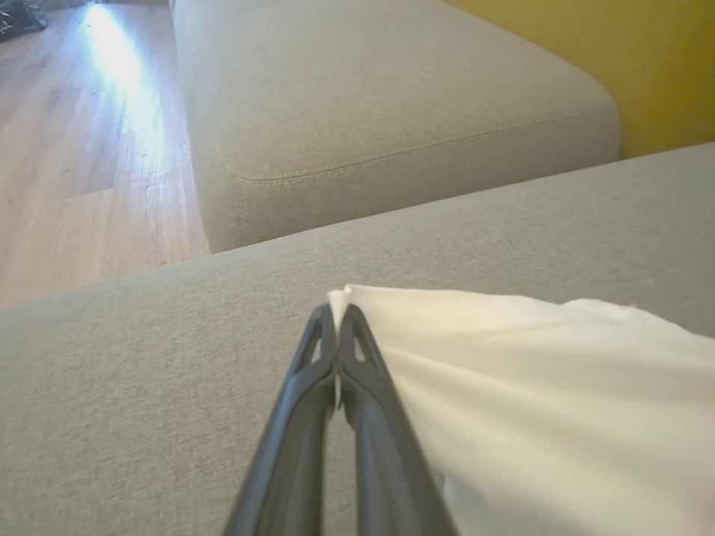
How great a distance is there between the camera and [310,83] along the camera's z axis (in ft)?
1.491

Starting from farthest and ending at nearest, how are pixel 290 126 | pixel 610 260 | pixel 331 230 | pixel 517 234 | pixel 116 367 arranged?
pixel 290 126 > pixel 331 230 > pixel 517 234 > pixel 610 260 > pixel 116 367

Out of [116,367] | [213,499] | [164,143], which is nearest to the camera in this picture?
[213,499]

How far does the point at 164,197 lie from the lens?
902 mm

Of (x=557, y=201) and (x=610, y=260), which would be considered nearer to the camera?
(x=610, y=260)

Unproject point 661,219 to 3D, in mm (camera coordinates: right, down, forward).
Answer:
(206, -33, 255)

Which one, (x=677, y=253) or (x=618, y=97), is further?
(x=618, y=97)

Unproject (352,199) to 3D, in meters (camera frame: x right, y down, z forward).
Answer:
(-0.006, -0.073, 0.392)

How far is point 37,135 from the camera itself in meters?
1.138

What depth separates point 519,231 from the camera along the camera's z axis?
25.3cm

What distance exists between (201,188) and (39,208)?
77.5 centimetres

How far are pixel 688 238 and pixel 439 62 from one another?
367 mm

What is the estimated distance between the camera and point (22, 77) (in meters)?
1.521

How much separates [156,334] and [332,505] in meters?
0.136

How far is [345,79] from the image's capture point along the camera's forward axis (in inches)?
17.98

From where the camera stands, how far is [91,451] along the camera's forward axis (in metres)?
0.153

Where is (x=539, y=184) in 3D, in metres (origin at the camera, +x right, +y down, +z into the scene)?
(0.153, -0.070, 0.318)

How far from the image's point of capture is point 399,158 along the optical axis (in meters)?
0.400

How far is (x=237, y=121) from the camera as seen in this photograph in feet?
1.380

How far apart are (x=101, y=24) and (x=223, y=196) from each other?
254.6 centimetres

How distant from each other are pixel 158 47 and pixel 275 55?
165.3 centimetres

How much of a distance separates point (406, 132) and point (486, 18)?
0.509 m

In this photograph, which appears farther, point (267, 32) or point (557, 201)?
point (267, 32)
